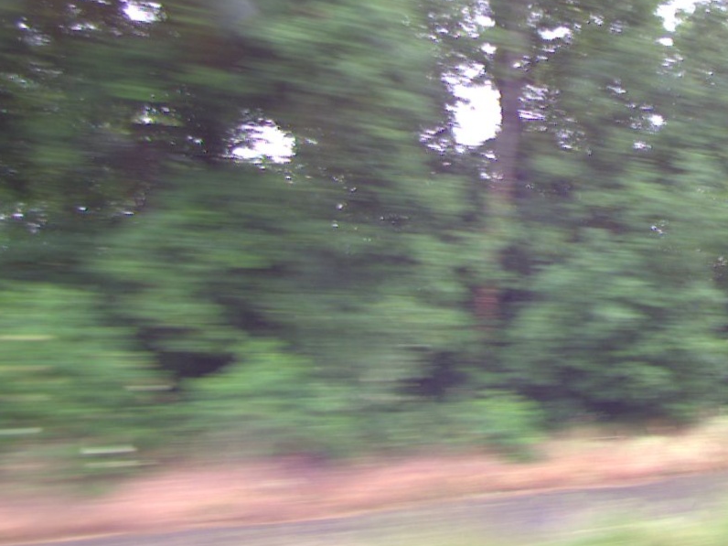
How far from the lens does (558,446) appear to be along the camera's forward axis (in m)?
11.1

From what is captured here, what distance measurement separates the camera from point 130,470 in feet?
31.5

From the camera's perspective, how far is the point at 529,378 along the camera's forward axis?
14.3 meters

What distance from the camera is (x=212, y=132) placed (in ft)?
60.9

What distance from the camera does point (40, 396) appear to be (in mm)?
9073

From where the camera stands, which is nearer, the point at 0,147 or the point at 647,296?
the point at 647,296

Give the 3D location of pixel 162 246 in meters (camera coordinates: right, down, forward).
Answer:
(-2.28, -0.28, 10.99)

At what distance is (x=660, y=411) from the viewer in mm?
14050

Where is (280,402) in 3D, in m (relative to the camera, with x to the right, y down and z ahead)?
(-0.89, 1.38, 10.14)

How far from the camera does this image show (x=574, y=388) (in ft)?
45.7

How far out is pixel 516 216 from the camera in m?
18.0

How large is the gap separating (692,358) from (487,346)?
5323 mm

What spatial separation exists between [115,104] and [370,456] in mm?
5051

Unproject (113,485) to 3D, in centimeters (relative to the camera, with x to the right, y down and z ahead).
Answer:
(-237, 198, 910)

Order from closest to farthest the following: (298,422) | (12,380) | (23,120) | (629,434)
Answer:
(12,380) → (298,422) → (629,434) → (23,120)

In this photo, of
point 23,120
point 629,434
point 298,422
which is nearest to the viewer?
point 298,422

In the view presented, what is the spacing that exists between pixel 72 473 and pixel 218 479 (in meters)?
1.33

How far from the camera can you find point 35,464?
8794 mm

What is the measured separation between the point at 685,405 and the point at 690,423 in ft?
1.12

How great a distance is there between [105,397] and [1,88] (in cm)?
605

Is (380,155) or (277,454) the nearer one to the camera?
(277,454)

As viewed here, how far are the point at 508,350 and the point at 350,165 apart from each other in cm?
390

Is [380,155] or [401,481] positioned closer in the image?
[401,481]
